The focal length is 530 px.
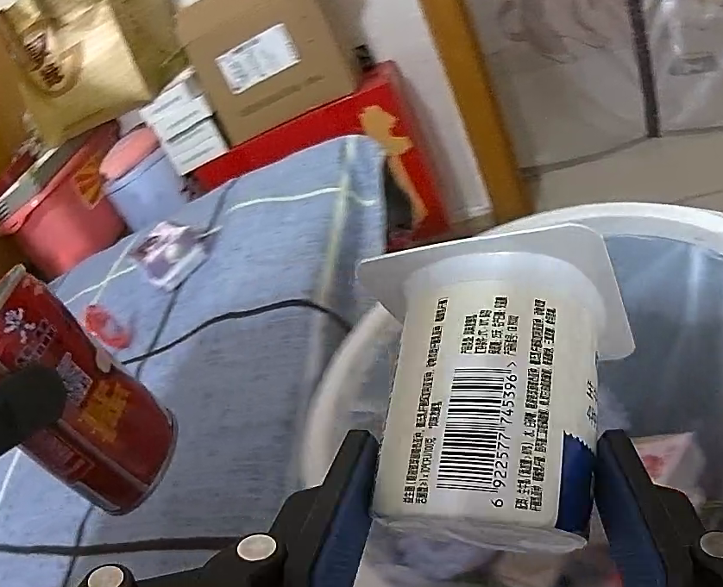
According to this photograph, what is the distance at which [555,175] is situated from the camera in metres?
1.292

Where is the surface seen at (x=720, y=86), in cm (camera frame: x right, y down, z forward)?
(89.5, -56.0, 106.8)

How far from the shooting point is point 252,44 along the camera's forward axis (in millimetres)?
798

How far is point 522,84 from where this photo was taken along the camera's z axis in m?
1.201

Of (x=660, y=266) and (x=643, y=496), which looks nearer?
(x=643, y=496)

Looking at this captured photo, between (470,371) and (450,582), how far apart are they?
162 mm

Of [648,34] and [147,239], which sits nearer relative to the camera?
[147,239]

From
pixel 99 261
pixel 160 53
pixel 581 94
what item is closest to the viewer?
pixel 99 261

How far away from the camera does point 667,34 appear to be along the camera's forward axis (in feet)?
3.368

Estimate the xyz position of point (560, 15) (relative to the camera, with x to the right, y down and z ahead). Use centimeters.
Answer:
(43.3, -66.7, 106.5)

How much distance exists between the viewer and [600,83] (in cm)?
115.8

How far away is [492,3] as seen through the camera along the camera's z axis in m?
1.077

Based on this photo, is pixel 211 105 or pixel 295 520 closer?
pixel 295 520

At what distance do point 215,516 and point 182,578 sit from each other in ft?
0.544

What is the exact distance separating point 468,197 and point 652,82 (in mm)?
594

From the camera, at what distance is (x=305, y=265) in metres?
0.374

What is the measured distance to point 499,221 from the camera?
1135mm

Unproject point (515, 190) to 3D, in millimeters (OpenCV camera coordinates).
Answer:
(323, -224, 1087)

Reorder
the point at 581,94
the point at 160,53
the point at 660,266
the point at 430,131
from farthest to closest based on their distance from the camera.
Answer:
1. the point at 581,94
2. the point at 430,131
3. the point at 160,53
4. the point at 660,266

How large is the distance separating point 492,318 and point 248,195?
450 mm

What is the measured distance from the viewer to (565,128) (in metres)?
1.257

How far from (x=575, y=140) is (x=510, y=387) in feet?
4.456

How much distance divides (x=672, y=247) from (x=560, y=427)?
20.2 cm
